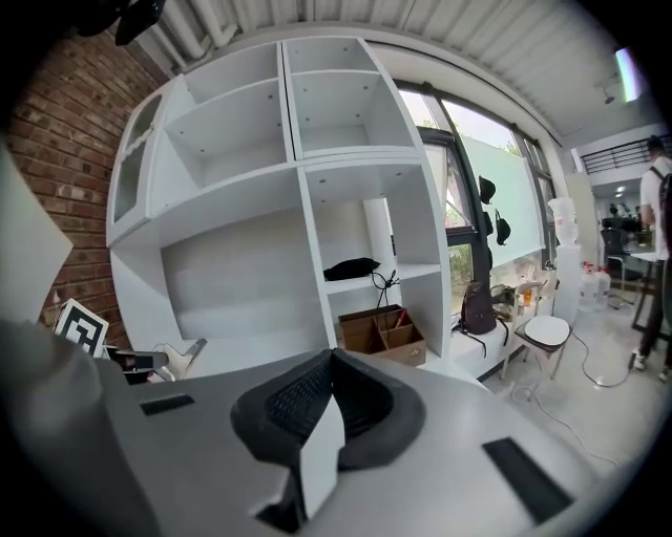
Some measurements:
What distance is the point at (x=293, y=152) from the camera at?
~27.3 cm
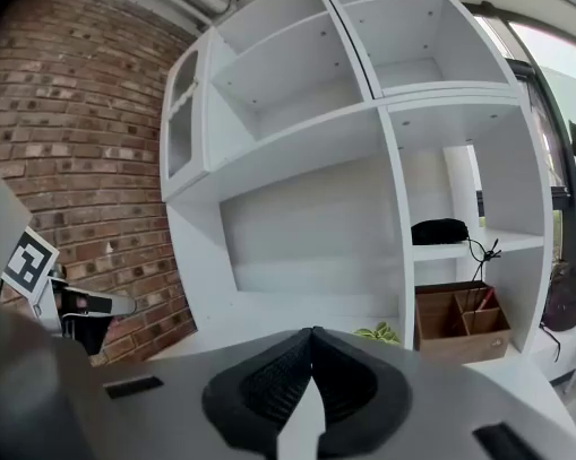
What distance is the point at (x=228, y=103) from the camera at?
~49.3 cm
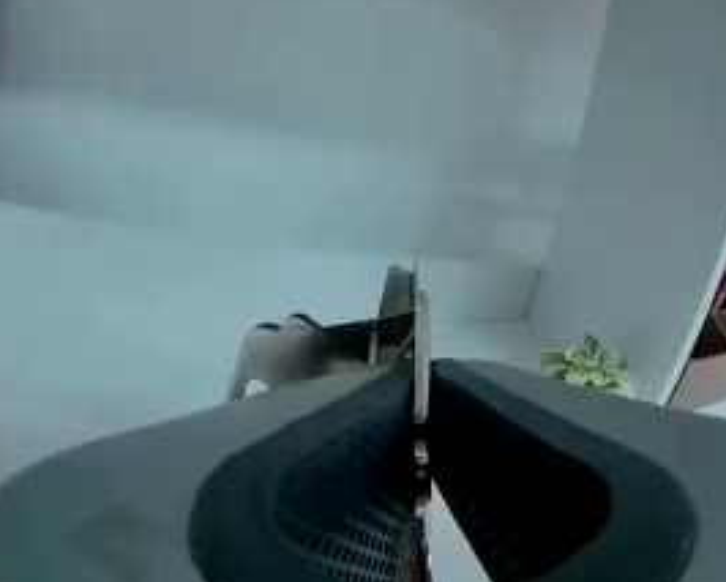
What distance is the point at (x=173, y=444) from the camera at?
~7.8 cm
